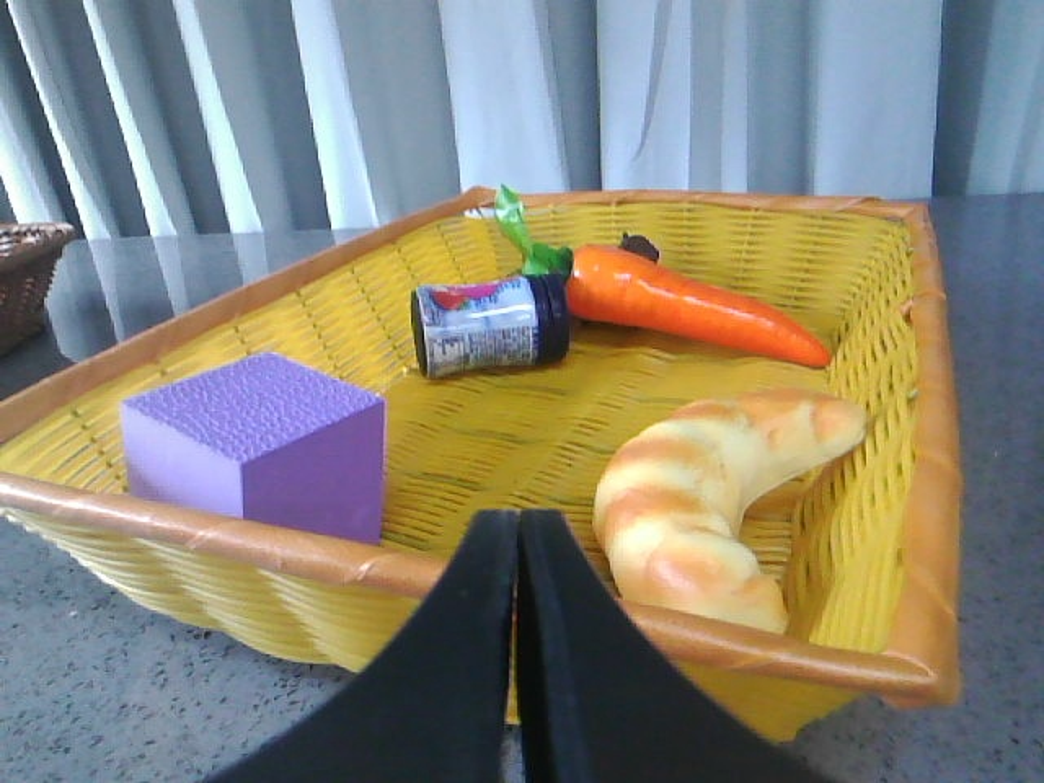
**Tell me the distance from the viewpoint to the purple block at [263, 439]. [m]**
0.247 m or so.

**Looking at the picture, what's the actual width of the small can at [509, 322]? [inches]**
It measures about 1.7 in.

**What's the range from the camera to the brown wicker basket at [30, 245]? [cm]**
Close to 52.9 cm.

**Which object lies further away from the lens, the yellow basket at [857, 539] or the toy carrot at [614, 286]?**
The toy carrot is further.

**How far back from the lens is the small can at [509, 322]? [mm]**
Maybe 406 mm.

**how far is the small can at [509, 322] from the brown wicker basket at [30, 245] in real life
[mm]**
342 mm

